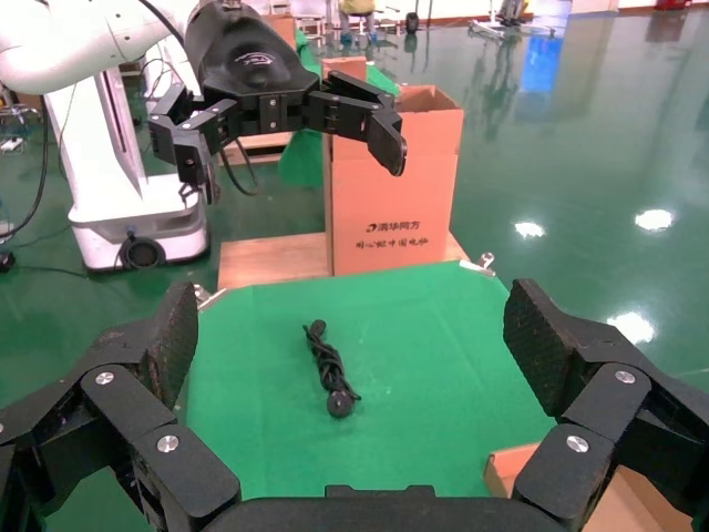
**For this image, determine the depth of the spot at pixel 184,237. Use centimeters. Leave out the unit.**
230.9

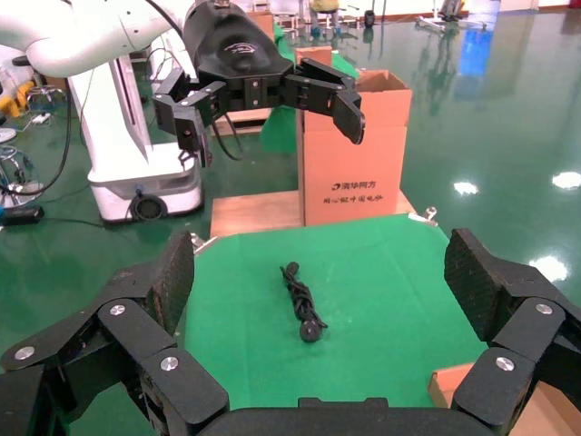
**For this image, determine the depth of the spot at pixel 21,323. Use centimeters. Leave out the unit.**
175.3

